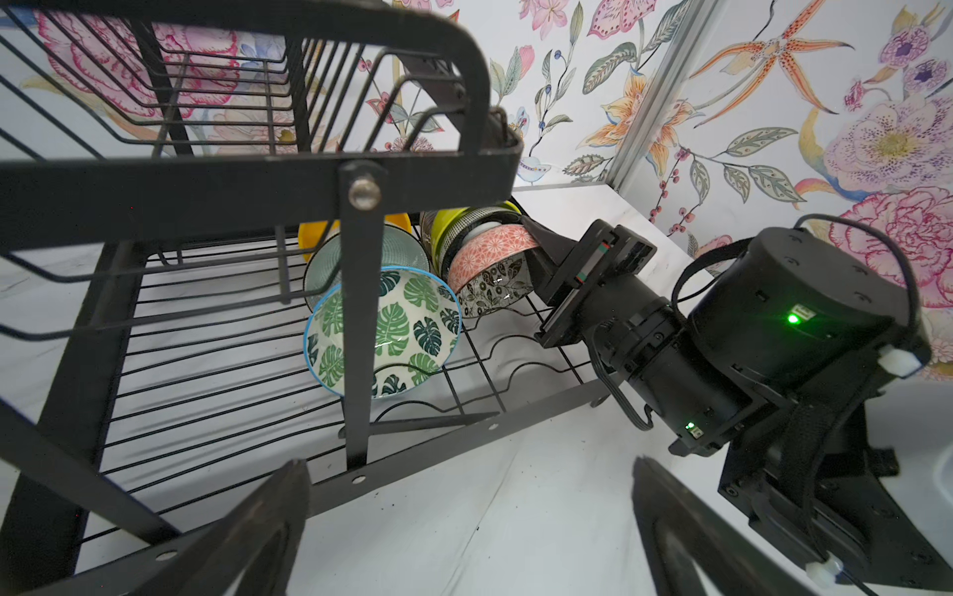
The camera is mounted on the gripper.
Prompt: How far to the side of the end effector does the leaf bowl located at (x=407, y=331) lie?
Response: 5.8 cm left to line up with the leaf bowl located at (x=407, y=331).

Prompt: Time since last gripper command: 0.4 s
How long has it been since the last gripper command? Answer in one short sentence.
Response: It has been 0.4 seconds since the last gripper command.

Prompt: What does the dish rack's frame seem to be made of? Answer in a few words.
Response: Black-coated metal

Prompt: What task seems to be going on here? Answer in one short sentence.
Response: A robot arm is handling bowls in a dish rack.

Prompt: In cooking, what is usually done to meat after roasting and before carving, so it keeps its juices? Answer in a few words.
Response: It is left to rest

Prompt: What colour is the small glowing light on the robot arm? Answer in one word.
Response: Green

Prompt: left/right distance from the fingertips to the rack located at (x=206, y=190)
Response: About 5.8 cm left.

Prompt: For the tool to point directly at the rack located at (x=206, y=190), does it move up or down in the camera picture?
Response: Up from the camera's view.

